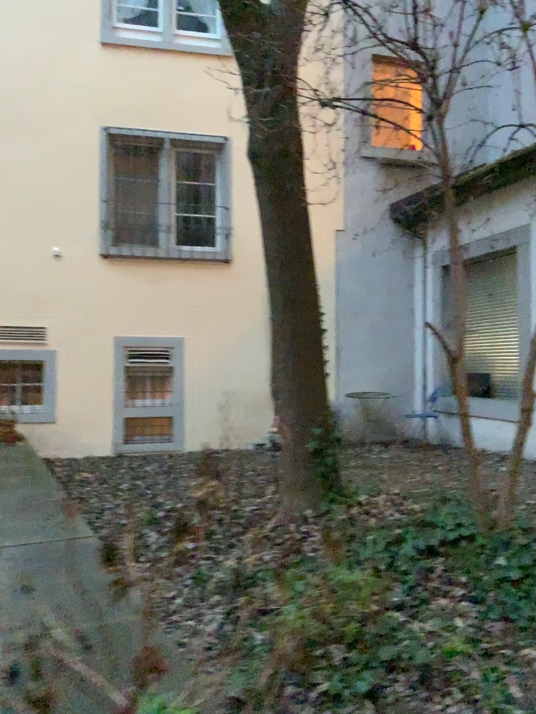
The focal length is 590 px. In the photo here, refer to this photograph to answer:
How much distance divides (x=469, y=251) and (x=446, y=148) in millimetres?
642

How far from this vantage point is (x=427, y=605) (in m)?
2.56

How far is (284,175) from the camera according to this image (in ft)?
11.8

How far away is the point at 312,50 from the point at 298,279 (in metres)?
1.29

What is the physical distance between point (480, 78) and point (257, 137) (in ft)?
4.11

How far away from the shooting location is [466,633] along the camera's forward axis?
7.70ft

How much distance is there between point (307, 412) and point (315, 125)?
5.68 ft

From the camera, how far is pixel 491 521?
3.08m

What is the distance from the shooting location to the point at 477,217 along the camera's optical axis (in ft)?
12.0

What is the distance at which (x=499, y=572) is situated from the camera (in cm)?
272

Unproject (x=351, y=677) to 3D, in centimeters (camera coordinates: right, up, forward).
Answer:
(30, -117, 211)

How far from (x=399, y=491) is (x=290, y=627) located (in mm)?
1536

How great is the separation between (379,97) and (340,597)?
2.13m

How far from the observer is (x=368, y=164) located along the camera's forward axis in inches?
144

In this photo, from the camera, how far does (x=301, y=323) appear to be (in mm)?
3727

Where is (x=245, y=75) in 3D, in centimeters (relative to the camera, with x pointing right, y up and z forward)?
(-11, 140, 304)

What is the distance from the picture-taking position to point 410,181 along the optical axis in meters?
3.83

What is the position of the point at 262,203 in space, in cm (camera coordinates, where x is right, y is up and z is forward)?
(-3, 91, 372)
